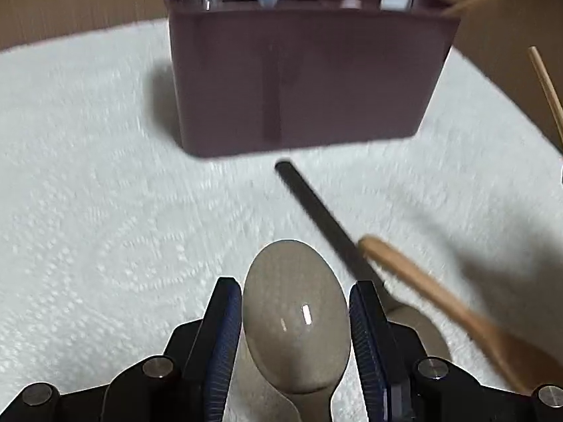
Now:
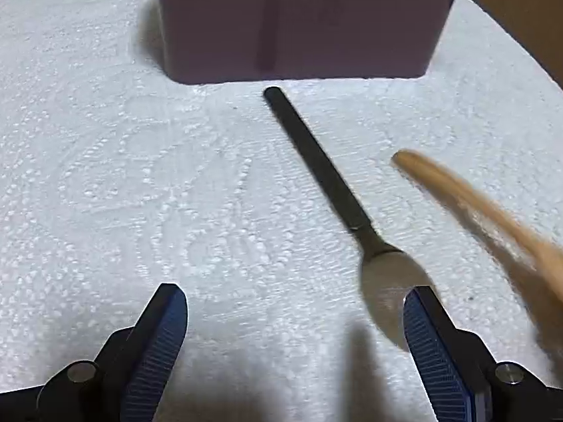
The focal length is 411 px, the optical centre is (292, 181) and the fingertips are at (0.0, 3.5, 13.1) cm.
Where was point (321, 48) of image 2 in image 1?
[323, 119]
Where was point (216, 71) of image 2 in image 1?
[228, 144]
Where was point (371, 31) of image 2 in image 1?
[369, 103]
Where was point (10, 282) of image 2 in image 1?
[66, 360]
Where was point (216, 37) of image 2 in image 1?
[230, 118]
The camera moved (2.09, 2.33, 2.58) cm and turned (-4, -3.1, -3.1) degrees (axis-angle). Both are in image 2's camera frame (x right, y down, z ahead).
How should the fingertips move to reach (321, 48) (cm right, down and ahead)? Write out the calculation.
Match in image 1: (323, 119)
Lens distortion: too large to triangulate
Depth: about 23.6 cm
Right of the camera: about 1.7 cm
Down from the camera: about -7.9 cm
Offset = (right, down, depth) - fingertips = (1.7, -7.9, 23.6) - (0.0, 3.5, 13.1) = (1.7, -11.4, 10.5) cm
Would closing now pinch that exact spot? no
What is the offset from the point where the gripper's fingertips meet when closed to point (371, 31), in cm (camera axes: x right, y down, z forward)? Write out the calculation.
Match in image 1: (369, 103)
Lens distortion: too large to triangulate
Depth: about 23.2 cm
Right of the camera: about 4.7 cm
Down from the camera: about -9.0 cm
Offset = (right, down, depth) - fingertips = (4.7, -9.0, 23.2) - (0.0, 3.5, 13.1) = (4.7, -12.5, 10.1) cm
Would closing now pinch that exact spot? no
